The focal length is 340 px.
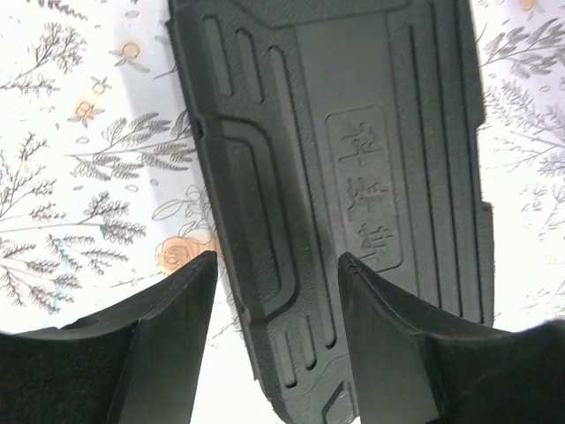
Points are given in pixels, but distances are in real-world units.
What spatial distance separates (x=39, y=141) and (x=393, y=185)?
0.192 meters

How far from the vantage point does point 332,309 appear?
17.0 centimetres

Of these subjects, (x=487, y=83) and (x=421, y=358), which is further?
(x=487, y=83)

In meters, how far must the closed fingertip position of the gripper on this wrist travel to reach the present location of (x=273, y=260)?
0.011

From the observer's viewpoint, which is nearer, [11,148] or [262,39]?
[262,39]

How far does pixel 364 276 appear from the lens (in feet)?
0.368

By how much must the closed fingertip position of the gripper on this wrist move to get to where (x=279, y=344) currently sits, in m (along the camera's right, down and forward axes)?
(0.001, 0.044, 0.019)

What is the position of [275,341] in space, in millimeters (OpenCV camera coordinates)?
(-4, 61, 167)

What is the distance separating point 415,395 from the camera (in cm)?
6.6

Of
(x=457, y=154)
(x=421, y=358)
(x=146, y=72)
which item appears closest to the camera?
(x=421, y=358)

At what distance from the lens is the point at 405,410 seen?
0.073m

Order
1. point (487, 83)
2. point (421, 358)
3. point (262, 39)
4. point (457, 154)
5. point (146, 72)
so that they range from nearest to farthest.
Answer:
point (421, 358) → point (262, 39) → point (457, 154) → point (146, 72) → point (487, 83)

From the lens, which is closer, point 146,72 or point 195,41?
point 195,41

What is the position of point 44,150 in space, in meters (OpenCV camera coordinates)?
(-0.134, -0.037, 0.189)

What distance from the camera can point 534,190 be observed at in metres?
0.263

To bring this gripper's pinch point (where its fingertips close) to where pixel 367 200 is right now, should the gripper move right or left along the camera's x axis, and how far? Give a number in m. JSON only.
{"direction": "right", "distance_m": 0.043}

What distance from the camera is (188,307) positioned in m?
0.106

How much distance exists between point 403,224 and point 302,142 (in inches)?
2.54

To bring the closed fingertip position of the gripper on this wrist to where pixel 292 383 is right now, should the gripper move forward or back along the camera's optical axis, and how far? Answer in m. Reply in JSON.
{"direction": "forward", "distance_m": 0.024}

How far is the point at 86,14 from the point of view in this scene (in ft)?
0.601

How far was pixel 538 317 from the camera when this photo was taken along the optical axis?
286 millimetres

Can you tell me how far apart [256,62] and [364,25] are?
0.050 m

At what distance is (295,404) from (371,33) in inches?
7.18

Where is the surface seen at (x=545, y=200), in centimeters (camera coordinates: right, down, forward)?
(20.5, -1.3, 26.7)

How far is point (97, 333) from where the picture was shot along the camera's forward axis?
6.3cm

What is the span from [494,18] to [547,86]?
0.066 m

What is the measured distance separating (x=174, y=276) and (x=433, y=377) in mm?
82
